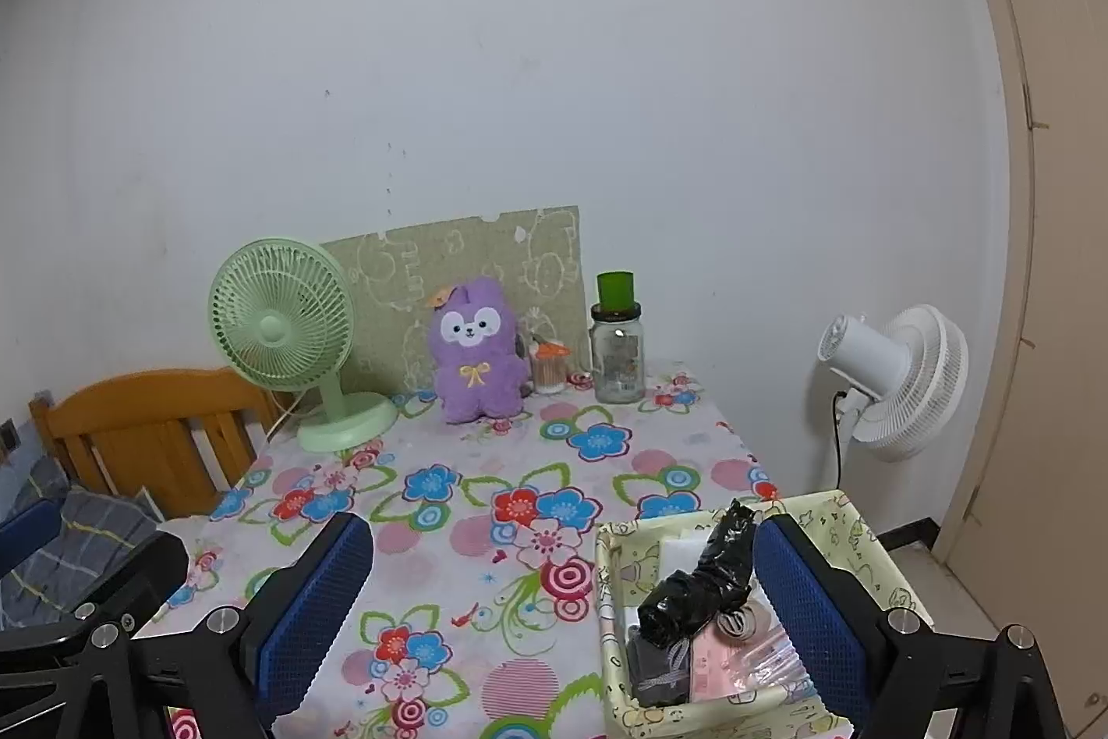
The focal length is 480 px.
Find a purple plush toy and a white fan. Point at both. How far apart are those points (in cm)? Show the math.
Purple plush toy: at (480, 374), depth: about 68.9 cm
White fan: at (905, 371), depth: about 66.5 cm
Difference in the image plane: about 70.1 cm
Depth difference = 68.9 - 66.5 = 2.4 cm
Distance = sqrt(difference in the image plane^2 + depth difference^2) = sqrt(70.1^2 + 2.4^2) = 70.1 cm
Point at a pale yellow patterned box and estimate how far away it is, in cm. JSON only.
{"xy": [727, 727], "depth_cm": 19.3}
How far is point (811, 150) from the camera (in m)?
0.705
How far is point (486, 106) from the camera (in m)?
0.656
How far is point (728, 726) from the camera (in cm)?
19.3
